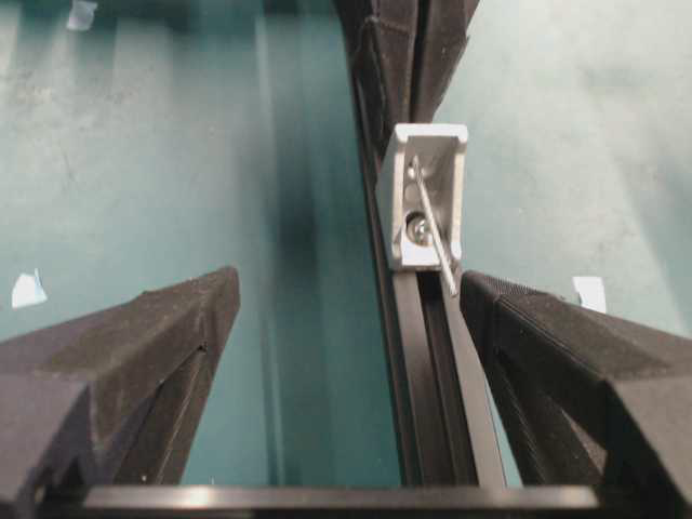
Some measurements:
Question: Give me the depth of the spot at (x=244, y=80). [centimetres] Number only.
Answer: 26.0

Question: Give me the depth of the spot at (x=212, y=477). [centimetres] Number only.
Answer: 18.1

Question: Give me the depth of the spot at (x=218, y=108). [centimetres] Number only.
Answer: 25.1

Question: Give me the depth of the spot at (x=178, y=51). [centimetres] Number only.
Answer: 26.3

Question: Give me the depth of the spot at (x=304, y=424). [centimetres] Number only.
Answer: 19.2

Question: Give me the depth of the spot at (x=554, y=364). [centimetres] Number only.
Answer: 11.5

